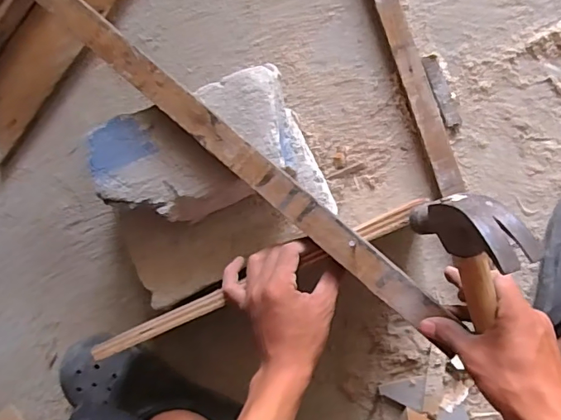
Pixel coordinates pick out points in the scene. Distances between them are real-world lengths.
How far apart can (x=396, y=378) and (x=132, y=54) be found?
48.5 cm

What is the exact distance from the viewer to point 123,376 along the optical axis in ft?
1.95

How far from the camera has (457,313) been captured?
439mm

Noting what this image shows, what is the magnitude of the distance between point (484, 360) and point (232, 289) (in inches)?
9.34

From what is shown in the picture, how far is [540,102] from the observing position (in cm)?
56.5

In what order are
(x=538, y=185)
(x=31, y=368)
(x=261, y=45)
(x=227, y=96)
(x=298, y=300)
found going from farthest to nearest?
(x=31, y=368) → (x=261, y=45) → (x=538, y=185) → (x=227, y=96) → (x=298, y=300)

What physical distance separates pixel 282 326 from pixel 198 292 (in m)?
0.18

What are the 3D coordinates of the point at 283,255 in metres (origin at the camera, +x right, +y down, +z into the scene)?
(0.003, 0.042, 0.448)

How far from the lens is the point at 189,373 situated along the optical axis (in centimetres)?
64.8

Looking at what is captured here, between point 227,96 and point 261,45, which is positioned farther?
point 261,45

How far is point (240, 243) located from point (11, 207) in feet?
1.20

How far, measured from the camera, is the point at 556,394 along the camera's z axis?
13.25 inches

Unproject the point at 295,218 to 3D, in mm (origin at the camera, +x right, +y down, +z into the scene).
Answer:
(15, 9, 451)

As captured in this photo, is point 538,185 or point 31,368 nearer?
point 538,185

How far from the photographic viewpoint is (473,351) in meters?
0.37

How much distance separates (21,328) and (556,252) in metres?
0.70

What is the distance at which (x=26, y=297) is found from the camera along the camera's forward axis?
700 millimetres

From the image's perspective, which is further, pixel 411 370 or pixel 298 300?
pixel 411 370

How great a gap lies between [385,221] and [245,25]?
1.099ft

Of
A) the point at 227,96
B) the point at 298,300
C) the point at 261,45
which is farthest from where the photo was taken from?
the point at 261,45

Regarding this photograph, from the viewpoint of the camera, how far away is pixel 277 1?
0.62 metres

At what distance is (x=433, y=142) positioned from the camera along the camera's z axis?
566mm

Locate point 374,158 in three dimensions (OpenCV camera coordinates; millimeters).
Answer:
(116, -63, 596)
